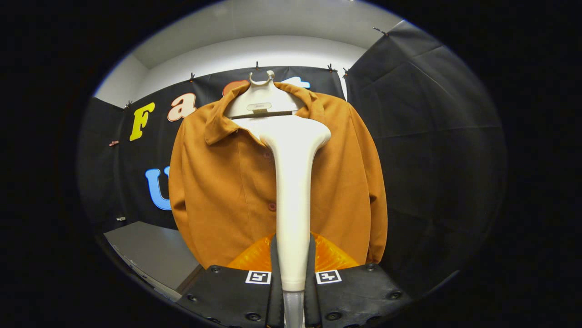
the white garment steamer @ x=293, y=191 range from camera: 125 mm
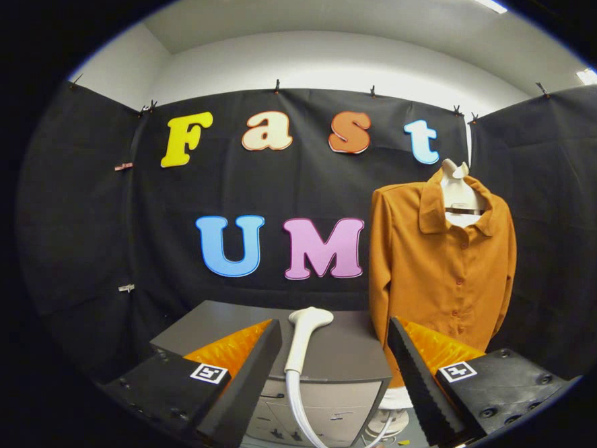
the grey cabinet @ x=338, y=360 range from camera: 359 mm
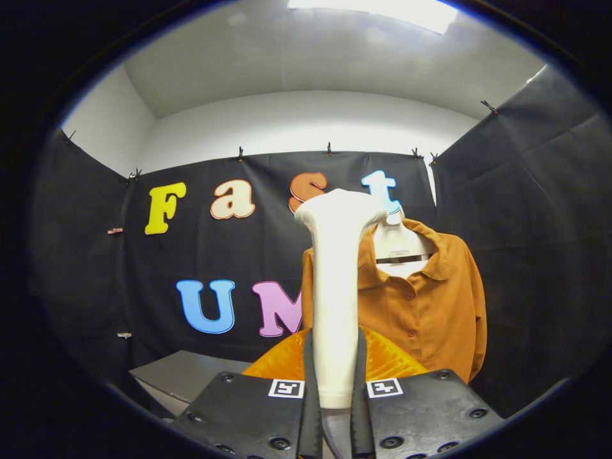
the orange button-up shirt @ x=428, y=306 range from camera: 344 mm
